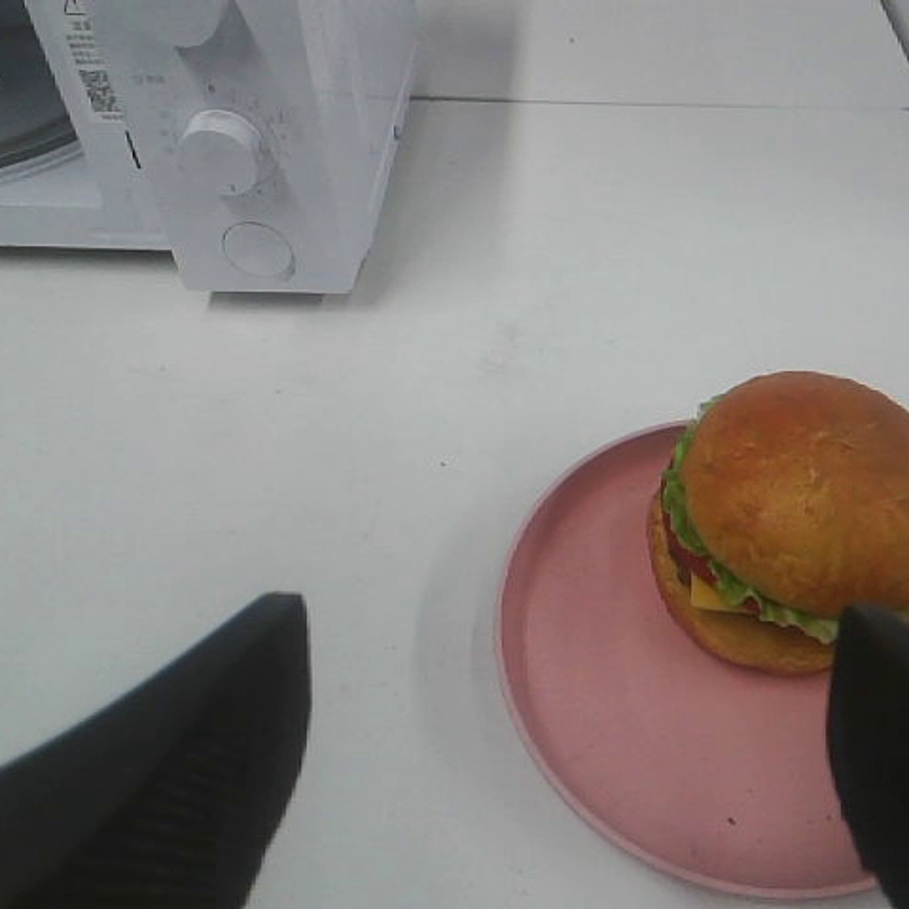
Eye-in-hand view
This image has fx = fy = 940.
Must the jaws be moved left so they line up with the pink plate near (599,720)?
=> no
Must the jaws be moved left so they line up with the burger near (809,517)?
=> no
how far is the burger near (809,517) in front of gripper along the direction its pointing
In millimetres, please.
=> 177
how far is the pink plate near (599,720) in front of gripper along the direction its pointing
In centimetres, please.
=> 18.6
